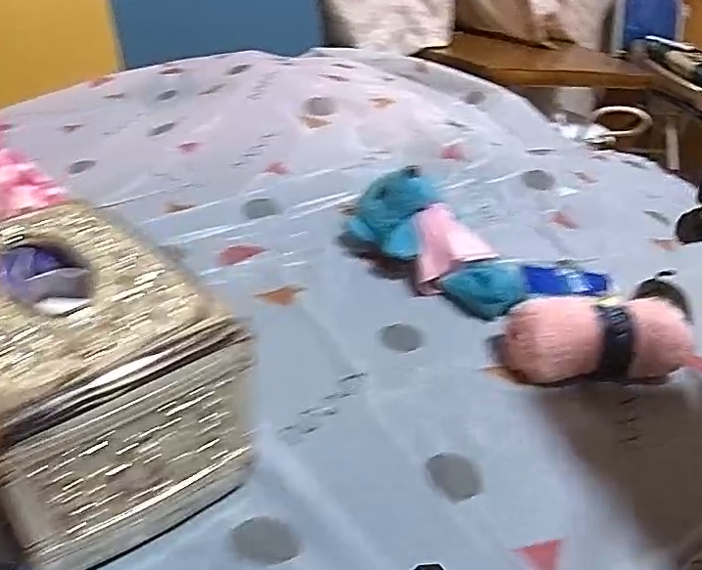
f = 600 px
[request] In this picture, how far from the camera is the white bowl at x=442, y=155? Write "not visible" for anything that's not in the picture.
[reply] not visible
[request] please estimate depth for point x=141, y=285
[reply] Around 0.230 metres.
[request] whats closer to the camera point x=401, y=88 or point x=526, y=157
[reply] Point x=526, y=157.
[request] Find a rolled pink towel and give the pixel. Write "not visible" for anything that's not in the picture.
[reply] x=596, y=339
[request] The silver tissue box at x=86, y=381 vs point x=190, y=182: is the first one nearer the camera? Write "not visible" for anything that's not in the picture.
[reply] Yes.
